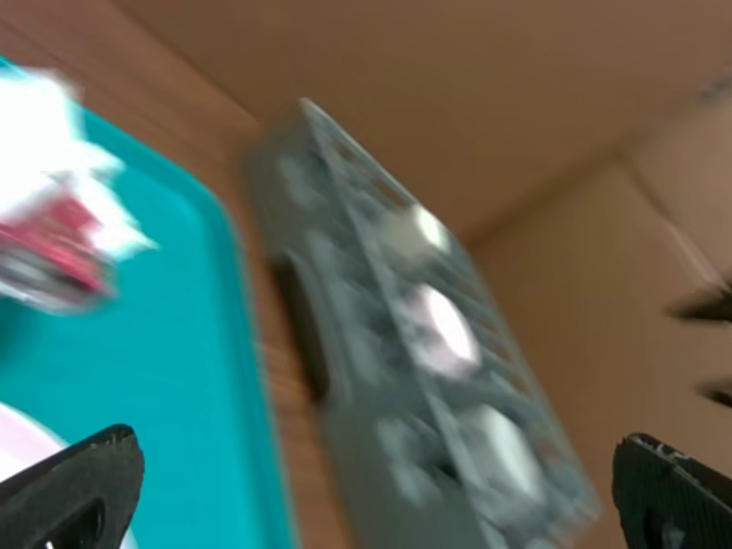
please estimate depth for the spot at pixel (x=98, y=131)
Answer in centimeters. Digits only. 35.0
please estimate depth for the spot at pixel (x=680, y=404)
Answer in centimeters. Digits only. 84.3
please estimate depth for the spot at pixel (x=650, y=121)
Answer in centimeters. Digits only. 94.7
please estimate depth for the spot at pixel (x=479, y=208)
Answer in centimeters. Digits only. 101.5
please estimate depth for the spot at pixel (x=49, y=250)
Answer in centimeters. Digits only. 20.5
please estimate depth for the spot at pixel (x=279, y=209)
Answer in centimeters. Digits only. 49.8
